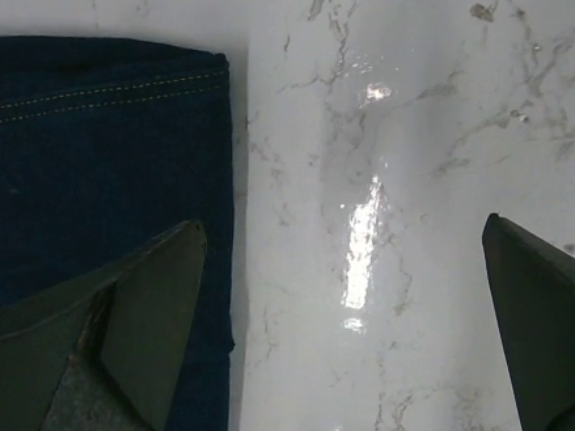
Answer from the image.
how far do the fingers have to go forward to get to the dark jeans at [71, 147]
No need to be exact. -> 7cm.
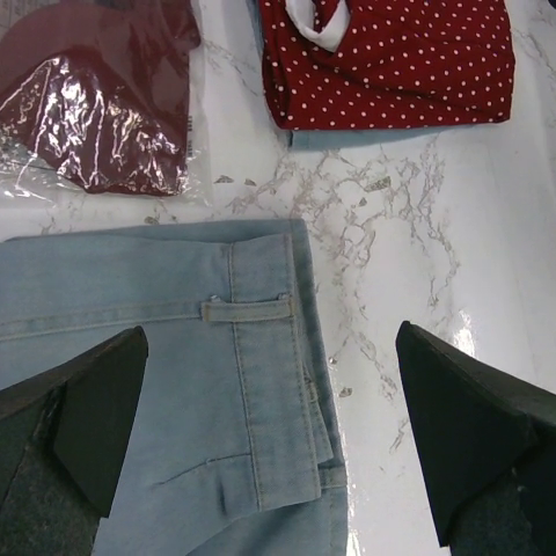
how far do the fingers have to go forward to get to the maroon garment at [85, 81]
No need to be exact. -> 21cm.
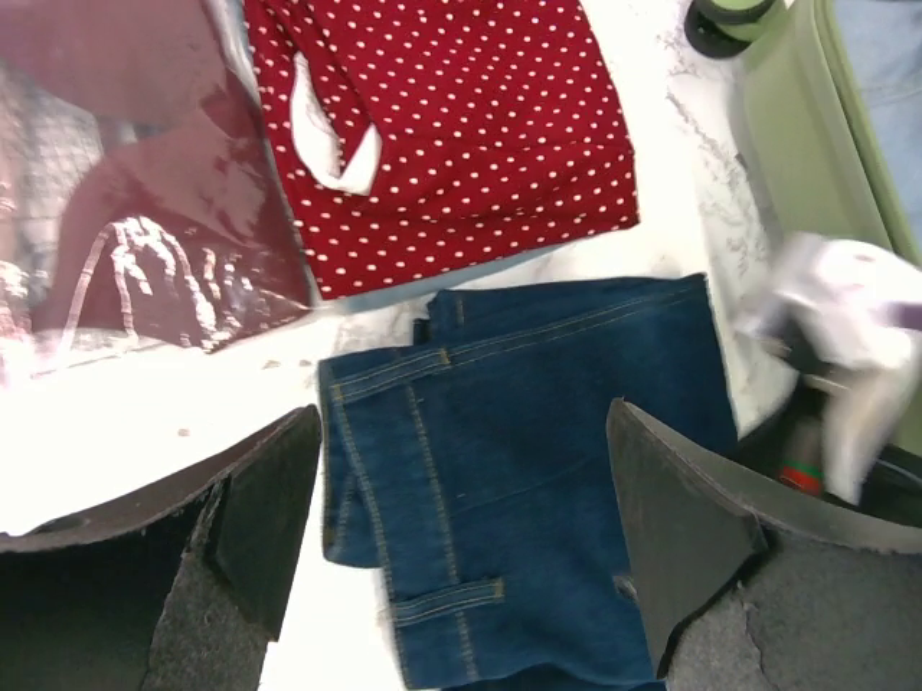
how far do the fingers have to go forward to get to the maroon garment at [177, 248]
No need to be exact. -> 17cm.
